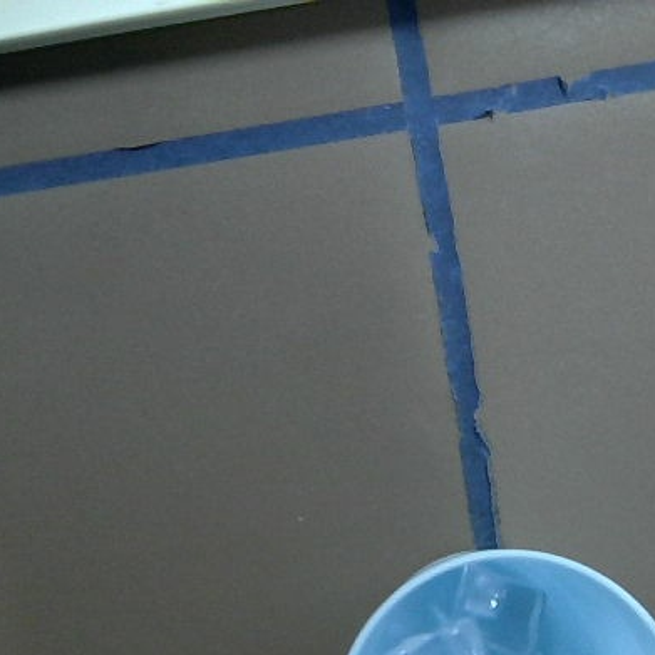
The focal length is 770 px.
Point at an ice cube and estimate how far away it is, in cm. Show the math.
Pixel: (506, 607)
Endpoints: (458, 592), (538, 626)
Size in the image = √((538 - 458)² + (626 - 592)²) = 87 px
Real size ≈ 2.6 cm
Depth = focal length × real size / size in the image = 770 × 2.6 / 87 = 23.0 cm
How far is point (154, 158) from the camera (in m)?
0.258
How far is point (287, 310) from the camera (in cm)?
25.4
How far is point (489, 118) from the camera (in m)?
0.257
